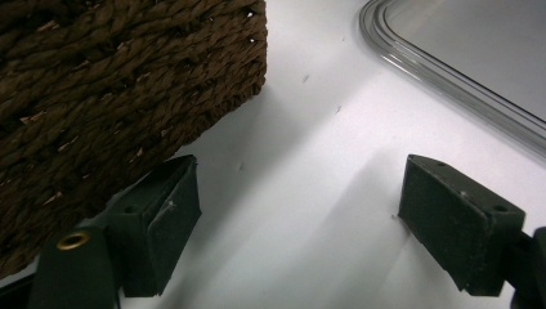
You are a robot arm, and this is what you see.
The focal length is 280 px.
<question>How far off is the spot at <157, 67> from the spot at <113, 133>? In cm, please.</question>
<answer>2.4 cm</answer>
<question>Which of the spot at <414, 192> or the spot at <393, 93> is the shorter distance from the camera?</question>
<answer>Pretty sure it's the spot at <414, 192>.</answer>
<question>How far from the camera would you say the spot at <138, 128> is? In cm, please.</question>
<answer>I'd say 8.7 cm.</answer>
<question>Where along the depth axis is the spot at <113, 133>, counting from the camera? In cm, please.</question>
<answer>Maybe 8.3 cm.</answer>
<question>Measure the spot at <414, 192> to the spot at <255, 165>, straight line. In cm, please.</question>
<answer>~5.6 cm</answer>
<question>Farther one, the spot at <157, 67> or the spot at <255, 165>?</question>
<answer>I think the spot at <255, 165>.</answer>
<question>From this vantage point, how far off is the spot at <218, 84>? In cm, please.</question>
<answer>Roughly 10.0 cm from the viewpoint.</answer>
